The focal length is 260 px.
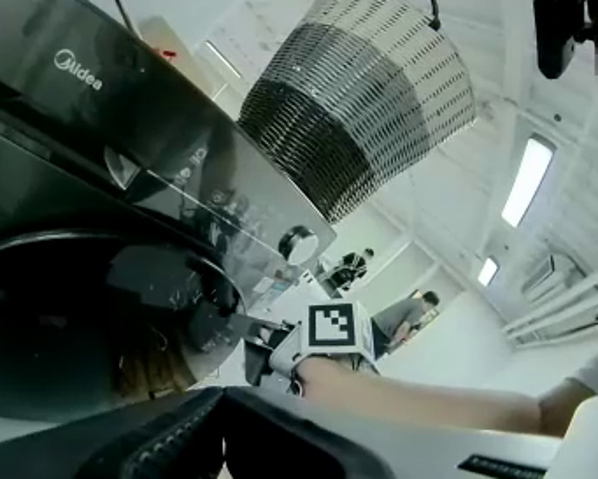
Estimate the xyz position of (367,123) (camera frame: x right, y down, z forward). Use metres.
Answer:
(0.126, -0.202, 0.467)

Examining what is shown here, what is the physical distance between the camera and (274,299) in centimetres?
53.5

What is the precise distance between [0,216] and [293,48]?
21.80 inches

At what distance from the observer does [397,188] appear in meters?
4.971

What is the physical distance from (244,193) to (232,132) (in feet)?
0.261

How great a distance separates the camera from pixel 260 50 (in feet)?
11.886

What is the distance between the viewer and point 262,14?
2.999m

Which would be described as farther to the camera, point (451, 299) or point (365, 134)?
point (451, 299)

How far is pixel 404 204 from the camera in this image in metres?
5.253

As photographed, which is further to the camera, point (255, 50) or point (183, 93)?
point (255, 50)

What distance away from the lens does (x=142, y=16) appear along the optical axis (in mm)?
988

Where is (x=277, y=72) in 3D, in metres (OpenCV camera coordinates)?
(-0.026, -0.323, 0.478)

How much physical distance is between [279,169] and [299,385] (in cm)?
25.8

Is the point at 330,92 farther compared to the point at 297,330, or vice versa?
the point at 330,92

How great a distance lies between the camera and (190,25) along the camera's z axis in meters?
1.221

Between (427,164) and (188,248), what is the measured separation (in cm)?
398.4

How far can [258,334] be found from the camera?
32.0 centimetres
